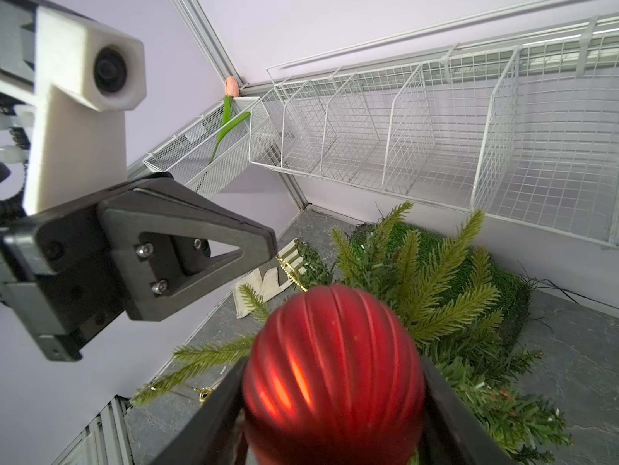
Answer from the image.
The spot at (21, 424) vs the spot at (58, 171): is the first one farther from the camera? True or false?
true

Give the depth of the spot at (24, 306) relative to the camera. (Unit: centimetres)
11.9

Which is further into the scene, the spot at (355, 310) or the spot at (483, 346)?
spot at (483, 346)

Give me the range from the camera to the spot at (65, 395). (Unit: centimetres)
64.7

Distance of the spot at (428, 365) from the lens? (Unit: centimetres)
7.7

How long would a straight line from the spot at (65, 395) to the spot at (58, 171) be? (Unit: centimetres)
77.3

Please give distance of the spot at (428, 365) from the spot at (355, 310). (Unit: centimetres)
2.8

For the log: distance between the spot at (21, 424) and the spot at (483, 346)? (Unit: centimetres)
90.4

